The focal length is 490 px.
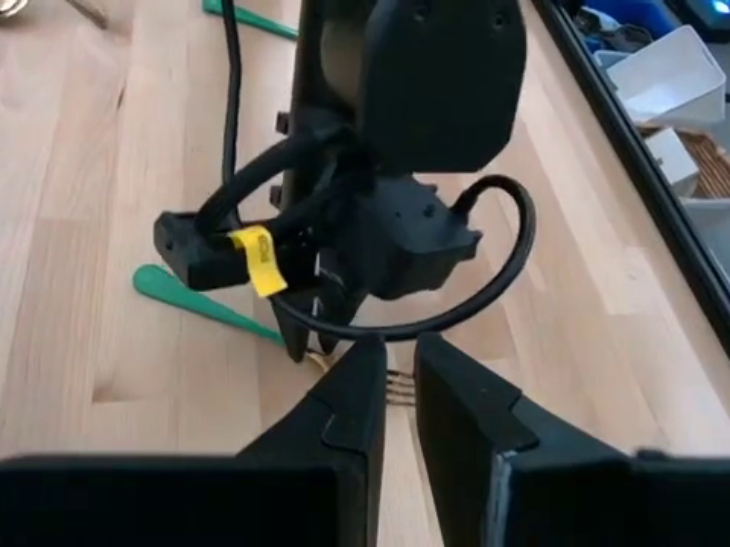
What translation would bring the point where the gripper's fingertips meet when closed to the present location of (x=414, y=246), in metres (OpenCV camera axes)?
(0.013, -0.030, 0.102)

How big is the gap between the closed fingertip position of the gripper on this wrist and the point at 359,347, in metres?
0.018

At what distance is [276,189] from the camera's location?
0.274 meters

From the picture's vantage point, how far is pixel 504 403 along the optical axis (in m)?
0.071

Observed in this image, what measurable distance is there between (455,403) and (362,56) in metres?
0.119

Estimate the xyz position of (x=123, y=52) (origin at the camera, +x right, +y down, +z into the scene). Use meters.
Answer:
(-0.211, -0.194, 0.427)

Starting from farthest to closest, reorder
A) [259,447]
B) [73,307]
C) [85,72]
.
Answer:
1. [85,72]
2. [73,307]
3. [259,447]

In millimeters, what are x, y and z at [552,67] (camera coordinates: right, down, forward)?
(218, -239, 575)

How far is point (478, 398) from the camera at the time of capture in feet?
0.239

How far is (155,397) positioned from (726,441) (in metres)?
0.399

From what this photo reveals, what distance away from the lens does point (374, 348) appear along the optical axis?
9.3 cm

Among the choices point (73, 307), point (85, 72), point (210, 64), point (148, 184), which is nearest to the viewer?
point (73, 307)

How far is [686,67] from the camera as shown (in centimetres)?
170.7

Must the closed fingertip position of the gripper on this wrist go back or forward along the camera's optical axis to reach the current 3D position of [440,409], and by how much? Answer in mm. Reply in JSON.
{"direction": "back", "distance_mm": 22}

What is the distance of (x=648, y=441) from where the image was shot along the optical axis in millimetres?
351

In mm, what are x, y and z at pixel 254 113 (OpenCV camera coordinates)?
(-95, -139, 425)

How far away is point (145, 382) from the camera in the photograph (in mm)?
290

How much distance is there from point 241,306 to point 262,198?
0.092m

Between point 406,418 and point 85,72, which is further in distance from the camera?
point 85,72

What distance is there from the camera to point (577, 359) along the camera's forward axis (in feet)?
1.221

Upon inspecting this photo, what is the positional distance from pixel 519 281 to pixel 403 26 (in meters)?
0.285

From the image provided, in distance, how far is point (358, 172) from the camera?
22.5 centimetres

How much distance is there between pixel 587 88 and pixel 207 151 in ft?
1.397

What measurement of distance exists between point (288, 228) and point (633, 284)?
330 millimetres

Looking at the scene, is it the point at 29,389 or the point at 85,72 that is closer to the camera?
the point at 29,389

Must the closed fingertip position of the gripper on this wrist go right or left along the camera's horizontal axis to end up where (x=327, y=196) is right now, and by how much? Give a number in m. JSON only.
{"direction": "left", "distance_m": 0.025}

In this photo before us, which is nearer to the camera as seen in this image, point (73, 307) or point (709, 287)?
point (73, 307)
